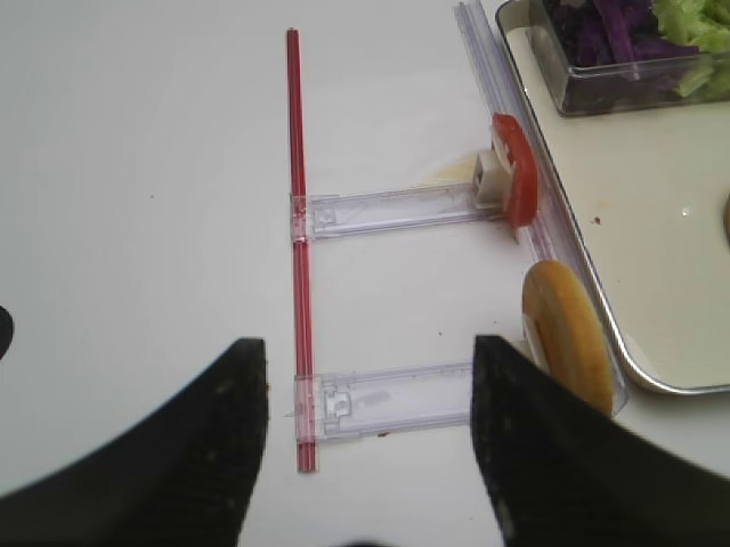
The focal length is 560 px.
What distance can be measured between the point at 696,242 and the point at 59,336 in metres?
0.43

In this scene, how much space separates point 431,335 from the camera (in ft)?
1.17

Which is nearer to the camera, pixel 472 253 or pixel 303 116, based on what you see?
pixel 472 253

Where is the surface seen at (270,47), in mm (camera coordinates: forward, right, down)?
(530, -90, -189)

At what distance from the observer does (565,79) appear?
0.43 meters

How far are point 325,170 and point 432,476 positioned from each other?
0.780 feet

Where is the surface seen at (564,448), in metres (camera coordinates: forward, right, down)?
(0.075, 0.026, 0.027)

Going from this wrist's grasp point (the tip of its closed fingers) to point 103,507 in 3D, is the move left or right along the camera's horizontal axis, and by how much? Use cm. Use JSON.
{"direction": "left", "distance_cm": 2.8}

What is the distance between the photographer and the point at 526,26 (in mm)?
513

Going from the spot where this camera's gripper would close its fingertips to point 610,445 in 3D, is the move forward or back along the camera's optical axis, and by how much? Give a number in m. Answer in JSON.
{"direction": "back", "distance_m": 0.045}

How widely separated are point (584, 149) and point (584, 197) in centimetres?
4.8

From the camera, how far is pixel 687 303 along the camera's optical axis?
0.36 m

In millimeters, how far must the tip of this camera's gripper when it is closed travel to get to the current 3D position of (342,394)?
226

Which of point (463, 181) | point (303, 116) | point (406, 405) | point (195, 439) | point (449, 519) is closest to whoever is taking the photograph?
point (195, 439)

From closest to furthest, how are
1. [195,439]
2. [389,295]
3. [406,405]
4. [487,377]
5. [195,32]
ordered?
[195,439] < [487,377] < [406,405] < [389,295] < [195,32]

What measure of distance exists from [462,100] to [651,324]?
0.762ft

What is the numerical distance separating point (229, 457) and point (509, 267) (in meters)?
0.31

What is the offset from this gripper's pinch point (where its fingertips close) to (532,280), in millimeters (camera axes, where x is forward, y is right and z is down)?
(172, 86, -11)

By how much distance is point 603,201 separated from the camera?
1.328 feet

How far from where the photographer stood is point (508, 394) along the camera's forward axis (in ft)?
0.32

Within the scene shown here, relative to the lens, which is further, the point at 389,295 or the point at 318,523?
the point at 389,295

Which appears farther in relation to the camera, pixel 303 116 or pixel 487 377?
pixel 303 116

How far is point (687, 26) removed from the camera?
43.6 centimetres

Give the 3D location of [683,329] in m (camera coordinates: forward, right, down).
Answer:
(0.348, 0.196, 0.051)

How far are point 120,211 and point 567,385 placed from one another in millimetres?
339

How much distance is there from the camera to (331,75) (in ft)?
1.65

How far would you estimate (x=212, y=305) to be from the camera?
378 mm
